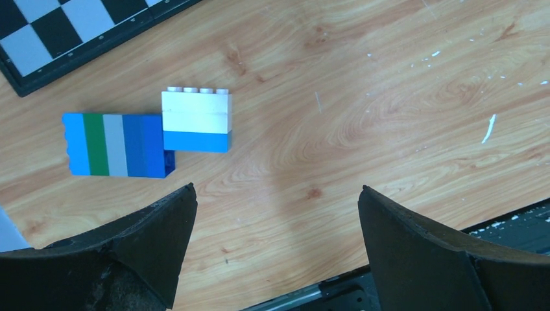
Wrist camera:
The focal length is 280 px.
Give the 3D distance separating the surface at 317,81 and the surface at 496,173.
9.3 inches
So how far away from us is the surface at 14,179 in this picture?
12.5 inches
What distance separates the surface at 85,192 from the surface at 14,179?
3.2 inches
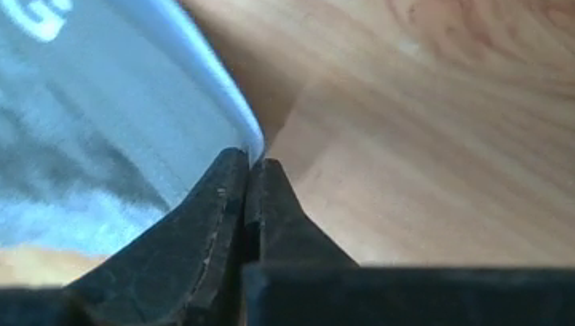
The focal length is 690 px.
Give the 3D distance separating the surface at 109,159 and the surface at 210,56.
1.5 inches
So how far away from us is the surface at 19,259 in this picture?
9.4 inches
What distance separates the surface at 19,259 from the surface at 111,163?
3.5 inches
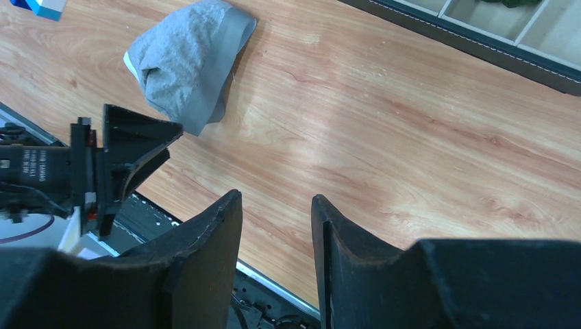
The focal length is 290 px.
Give the 3D distance separating the surface at 457,58 and the surface at 385,44.
2.7 inches
So how far away from us is the surface at 442,63 in this picture?
10.8 inches
What distance separates the surface at 427,112 from the surface at 286,31?
7.0 inches
